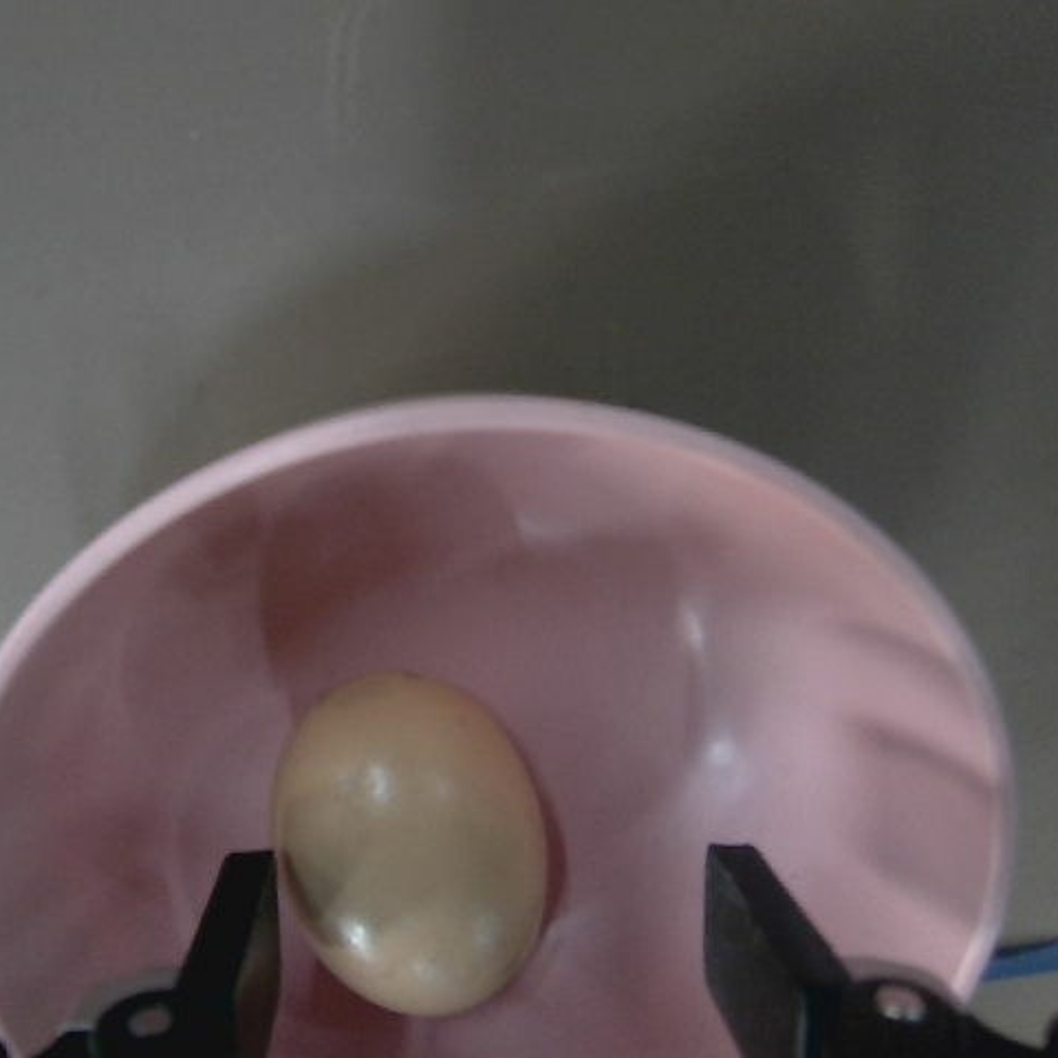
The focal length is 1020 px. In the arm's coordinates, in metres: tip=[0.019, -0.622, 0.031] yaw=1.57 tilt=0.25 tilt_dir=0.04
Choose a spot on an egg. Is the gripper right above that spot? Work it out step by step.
Egg: at (411, 840)
Where the gripper would land: (486, 898)
Gap right in the picture ≈ -0.012 m
Gap up in the picture ≈ 0.016 m
Picture right, in the arm's axes = (cos(yaw), sin(yaw)) = (cos(1.57), sin(1.57)) = (0.001, 1.000)
Picture up, in the arm's axes = (-sin(yaw), cos(yaw)) = (-1.000, 0.001)
Move = gap right × picture right + gap up × picture up = -0.012 × (0.001, 1.000) + 0.016 × (-1.000, 0.001) = (-0.016, -0.012) m
Target = tip + move = (0.019, -0.622) + (-0.016, -0.012) = (0.003, -0.634) m
Distance to move = √((-0.016)² + (-0.012)²) = 0.02000 m
Lined up (within 0.02 m)? 0.02000 ≥ 0.02, so no
